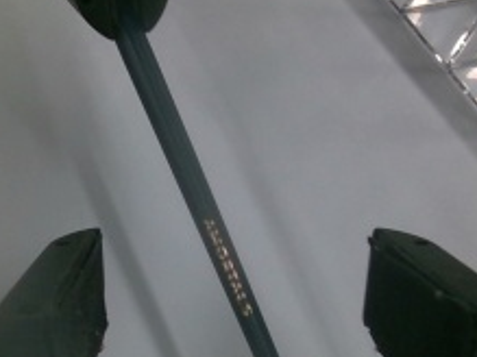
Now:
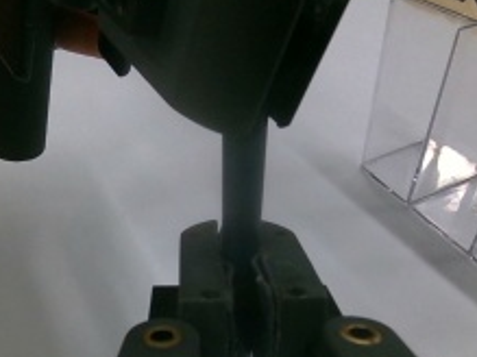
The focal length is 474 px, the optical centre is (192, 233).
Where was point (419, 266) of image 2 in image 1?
[396, 73]
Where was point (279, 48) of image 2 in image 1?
moved
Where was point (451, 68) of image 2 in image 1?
out of view
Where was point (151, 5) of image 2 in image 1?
moved
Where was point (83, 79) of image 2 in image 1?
out of view
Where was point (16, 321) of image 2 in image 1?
out of view
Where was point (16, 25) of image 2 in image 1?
out of view
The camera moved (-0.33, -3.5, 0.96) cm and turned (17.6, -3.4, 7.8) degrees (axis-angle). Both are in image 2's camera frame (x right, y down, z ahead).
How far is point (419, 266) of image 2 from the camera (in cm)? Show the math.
Match in image 1: (396, 73)
Lens distortion: small
With the camera's turn undone = (396, 73) rotated by (-17.6, 3.4, -7.8) degrees = (403, 195)
Shift in y = 195 - 266 = -71 px
Pixels from centre = 195 - 233 = -38 px
Depth = (focal length * move down - pixels from centre * move ahead) / shift = (474 * (-3.5) - (-38) * 0.96) / (-71) = (-1659 - (-36.48)) / (-71) = -1622.52 / (-71) = 22.9 cm
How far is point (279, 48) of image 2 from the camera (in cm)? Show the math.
Match in image 1: it moved, so can't triangulate
Depth by eye ~ 6.3 cm
